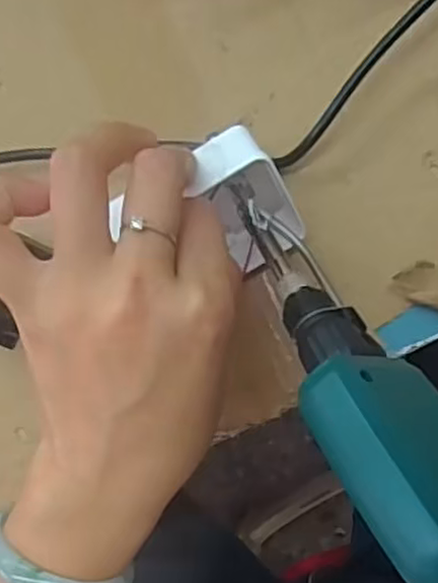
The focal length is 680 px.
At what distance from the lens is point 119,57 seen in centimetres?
34.8

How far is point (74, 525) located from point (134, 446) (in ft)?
0.133

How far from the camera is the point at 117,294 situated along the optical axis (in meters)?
0.219

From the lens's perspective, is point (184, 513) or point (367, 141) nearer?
point (367, 141)

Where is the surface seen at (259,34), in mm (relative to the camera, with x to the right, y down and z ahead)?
(20, -113, 336)

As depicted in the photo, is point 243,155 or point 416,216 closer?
point 243,155

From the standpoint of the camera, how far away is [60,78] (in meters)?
0.354

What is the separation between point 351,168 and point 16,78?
166 millimetres

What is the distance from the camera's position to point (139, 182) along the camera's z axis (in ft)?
0.759

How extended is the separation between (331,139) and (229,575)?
0.322 meters

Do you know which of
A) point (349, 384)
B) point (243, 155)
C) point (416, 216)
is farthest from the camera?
point (416, 216)

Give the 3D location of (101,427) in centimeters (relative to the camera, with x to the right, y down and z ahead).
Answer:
(-4.0, 4.8, 23.3)

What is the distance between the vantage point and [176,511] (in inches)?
19.52

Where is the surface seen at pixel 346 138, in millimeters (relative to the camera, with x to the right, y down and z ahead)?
(59, -67, 324)

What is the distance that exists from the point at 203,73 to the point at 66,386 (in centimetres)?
17.4

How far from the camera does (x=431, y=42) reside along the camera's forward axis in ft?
1.041

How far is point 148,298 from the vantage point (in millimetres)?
217

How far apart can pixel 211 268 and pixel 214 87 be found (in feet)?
0.440

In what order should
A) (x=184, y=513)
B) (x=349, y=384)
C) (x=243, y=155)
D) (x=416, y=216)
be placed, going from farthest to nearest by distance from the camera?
(x=184, y=513) > (x=416, y=216) > (x=243, y=155) > (x=349, y=384)

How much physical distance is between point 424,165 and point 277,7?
0.097 metres

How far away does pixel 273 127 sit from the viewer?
330 mm

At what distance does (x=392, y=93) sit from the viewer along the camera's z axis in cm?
32.1
